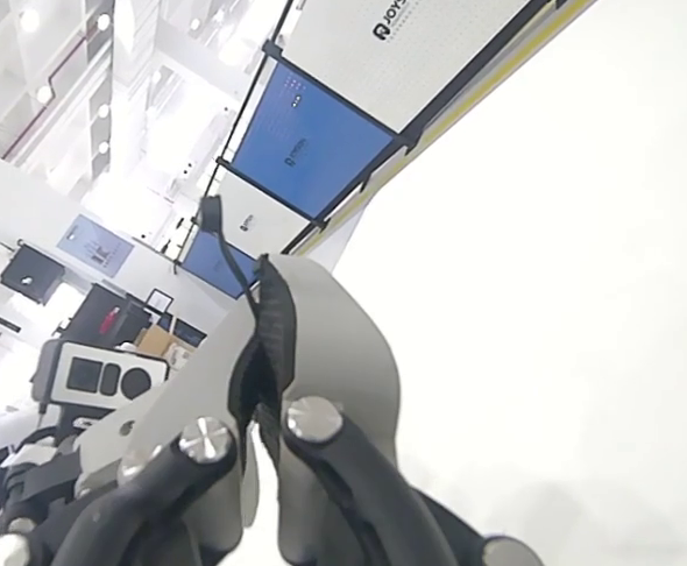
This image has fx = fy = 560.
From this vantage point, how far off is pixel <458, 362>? About 34.4 cm
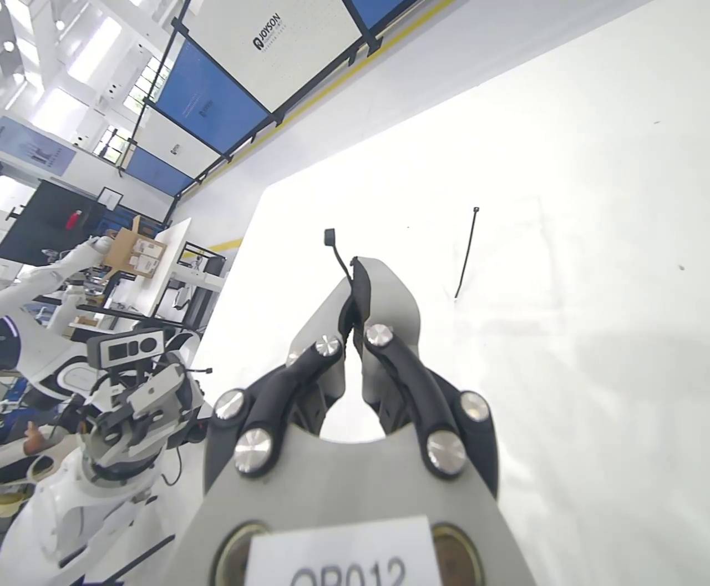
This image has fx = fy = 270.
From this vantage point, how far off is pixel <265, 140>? About 286.9 cm
